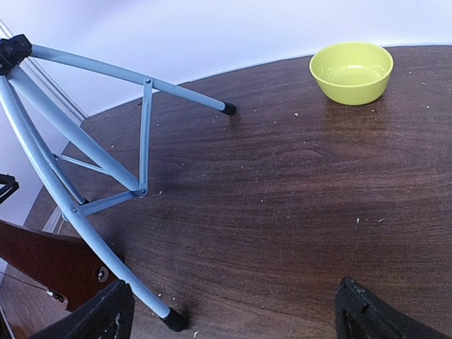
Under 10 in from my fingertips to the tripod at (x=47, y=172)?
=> Yes.
